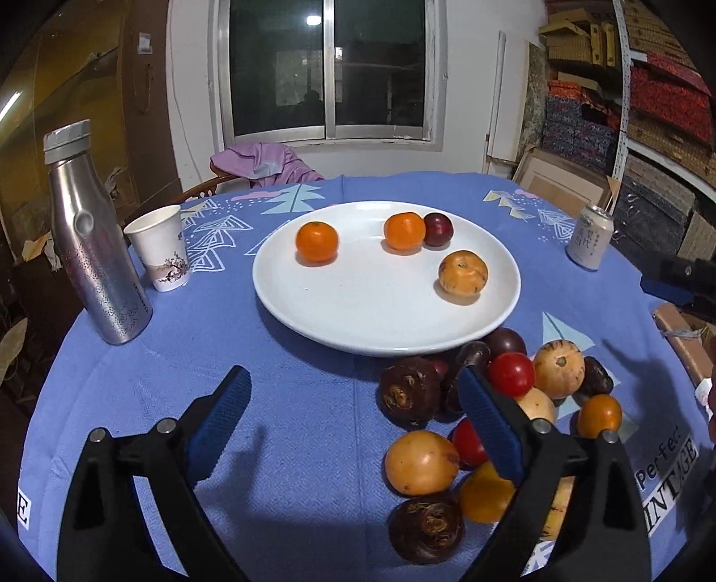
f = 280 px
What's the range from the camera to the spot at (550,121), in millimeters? 1051
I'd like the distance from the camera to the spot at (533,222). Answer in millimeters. 417
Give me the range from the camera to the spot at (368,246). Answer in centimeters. 31.9
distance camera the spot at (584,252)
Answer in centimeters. 29.7
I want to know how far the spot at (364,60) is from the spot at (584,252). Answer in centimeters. 140.1
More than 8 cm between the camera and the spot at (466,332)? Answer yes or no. Yes.
